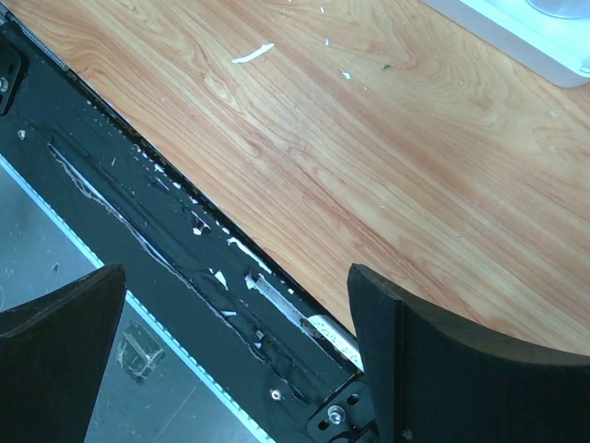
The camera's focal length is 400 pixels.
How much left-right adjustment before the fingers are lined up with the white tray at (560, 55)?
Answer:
right by 15.0 centimetres
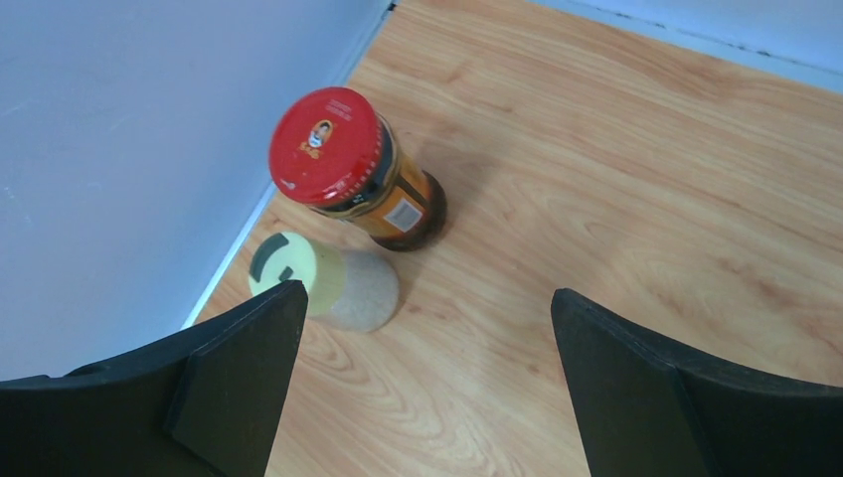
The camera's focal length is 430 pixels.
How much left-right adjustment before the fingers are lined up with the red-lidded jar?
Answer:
left by 4.4 centimetres
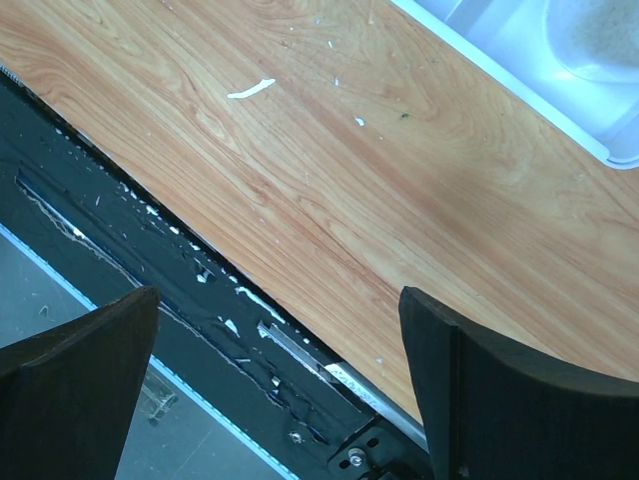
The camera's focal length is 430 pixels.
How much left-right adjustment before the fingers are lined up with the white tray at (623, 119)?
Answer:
right by 16.6 centimetres
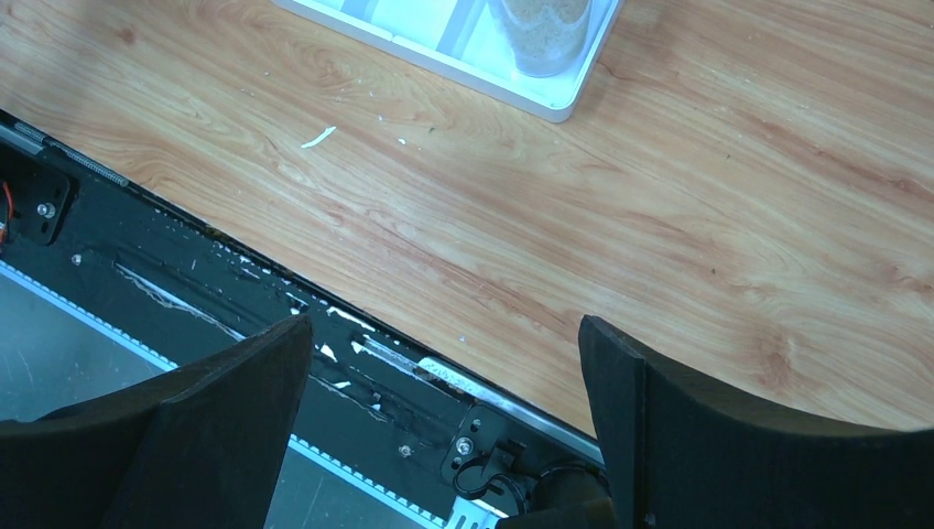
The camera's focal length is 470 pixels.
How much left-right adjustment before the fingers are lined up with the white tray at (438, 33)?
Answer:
left by 1.4 centimetres
